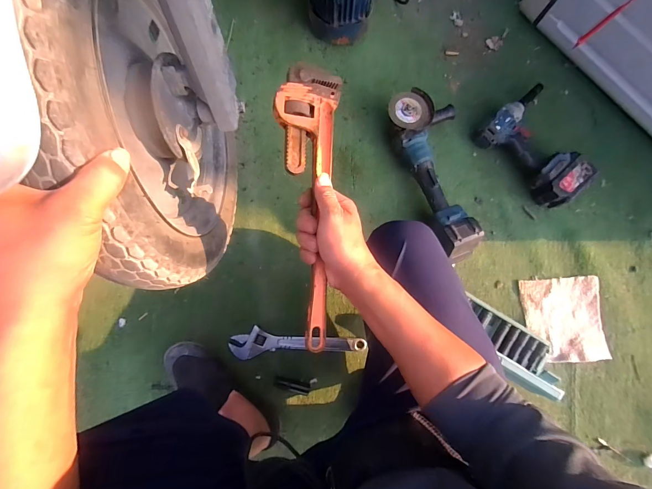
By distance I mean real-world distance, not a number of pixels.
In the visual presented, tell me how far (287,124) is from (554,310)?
754 millimetres

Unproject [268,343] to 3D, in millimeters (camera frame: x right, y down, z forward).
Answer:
(-123, 213, 717)

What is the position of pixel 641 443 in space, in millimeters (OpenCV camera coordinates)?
(730, 462, 774)

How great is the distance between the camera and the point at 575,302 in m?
0.791

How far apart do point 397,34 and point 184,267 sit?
797mm

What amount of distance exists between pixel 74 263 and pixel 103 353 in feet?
1.895

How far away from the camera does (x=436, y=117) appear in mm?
791

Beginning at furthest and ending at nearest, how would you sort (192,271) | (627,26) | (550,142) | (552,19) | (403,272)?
1. (550,142)
2. (552,19)
3. (627,26)
4. (403,272)
5. (192,271)

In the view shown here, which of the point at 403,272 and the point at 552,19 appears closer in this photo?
the point at 403,272

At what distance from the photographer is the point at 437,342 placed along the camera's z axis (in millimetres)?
359

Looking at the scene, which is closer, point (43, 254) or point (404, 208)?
point (43, 254)

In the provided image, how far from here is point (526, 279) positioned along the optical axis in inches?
31.33

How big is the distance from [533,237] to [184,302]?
825 millimetres

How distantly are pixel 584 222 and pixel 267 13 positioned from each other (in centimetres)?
91.7

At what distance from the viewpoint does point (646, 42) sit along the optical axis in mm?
607

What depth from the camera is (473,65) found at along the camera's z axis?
0.864m

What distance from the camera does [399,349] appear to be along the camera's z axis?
371 mm

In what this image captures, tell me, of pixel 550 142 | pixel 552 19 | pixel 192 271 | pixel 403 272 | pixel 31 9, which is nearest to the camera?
pixel 31 9

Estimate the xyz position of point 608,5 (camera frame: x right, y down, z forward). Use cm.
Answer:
(55.5, -46.8, 65.7)

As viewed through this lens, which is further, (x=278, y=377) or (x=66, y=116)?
(x=278, y=377)

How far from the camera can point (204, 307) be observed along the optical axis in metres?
0.717

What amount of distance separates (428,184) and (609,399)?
666mm

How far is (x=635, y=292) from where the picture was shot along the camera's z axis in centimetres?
79.6
